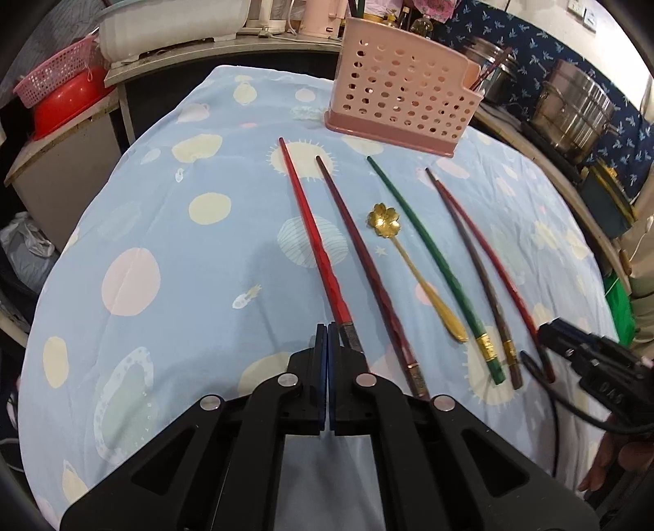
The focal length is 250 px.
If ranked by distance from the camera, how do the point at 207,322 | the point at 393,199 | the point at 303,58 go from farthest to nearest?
1. the point at 303,58
2. the point at 393,199
3. the point at 207,322

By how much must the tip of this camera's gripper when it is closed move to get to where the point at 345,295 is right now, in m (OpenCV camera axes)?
(0.011, -0.016, 0.022)

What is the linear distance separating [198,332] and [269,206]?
10.4cm

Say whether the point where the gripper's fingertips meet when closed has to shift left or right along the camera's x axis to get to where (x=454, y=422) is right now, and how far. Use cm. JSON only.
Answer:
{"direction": "right", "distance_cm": 3.6}

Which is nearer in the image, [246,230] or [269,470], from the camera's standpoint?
[269,470]

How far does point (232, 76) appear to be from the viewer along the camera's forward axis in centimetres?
31.4

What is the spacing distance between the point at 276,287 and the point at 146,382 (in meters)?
0.094

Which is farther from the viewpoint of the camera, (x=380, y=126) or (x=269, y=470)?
(x=380, y=126)

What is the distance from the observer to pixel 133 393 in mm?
89

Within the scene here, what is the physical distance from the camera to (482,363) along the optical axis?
140 mm

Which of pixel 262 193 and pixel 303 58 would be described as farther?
pixel 303 58

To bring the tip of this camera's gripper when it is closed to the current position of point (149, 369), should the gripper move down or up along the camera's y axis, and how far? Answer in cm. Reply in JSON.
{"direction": "down", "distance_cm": 2.0}

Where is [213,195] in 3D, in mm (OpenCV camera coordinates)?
(-88, -54, 176)

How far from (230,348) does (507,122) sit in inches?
38.31

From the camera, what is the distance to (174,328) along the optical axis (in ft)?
0.382

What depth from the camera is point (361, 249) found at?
172 mm

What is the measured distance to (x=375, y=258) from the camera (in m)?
0.173

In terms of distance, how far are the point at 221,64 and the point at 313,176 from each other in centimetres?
49.4

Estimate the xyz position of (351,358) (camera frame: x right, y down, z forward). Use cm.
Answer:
(0.9, 3.6, 9.2)

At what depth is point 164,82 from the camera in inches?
13.97

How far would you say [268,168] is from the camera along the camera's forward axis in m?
0.206

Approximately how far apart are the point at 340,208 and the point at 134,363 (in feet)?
0.581

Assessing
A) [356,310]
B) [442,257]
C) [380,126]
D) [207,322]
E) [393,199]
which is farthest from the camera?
[380,126]

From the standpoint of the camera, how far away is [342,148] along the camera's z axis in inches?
9.70

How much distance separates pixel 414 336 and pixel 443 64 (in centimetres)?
27.6

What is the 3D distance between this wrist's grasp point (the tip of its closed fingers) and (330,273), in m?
0.041

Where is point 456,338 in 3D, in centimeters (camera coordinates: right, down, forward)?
(8.6, 4.8, 14.6)
